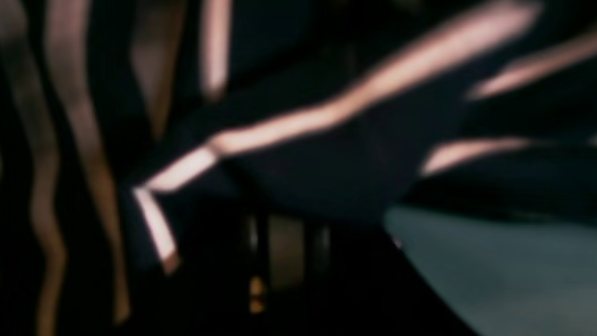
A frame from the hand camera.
Could you estimate how far the point at [513, 330] is from the camera, in millimeters? 107 millimeters
How far does the camera sit from the point at [559, 319], in millimeters? 106 millimeters
Along the viewing direction, how far away is the point at [552, 186], in millimeters? 112 millimeters
In this picture, how far from the camera is the point at [583, 313], in millimeters? 105 millimeters
the depth at the point at [463, 252], in millimeters? 112 millimeters
what depth is the point at [499, 273] at
Answer in millimeters. 110 millimeters
what is distance of the point at [577, 217] to the camera
Answer in millimeters. 110 millimeters
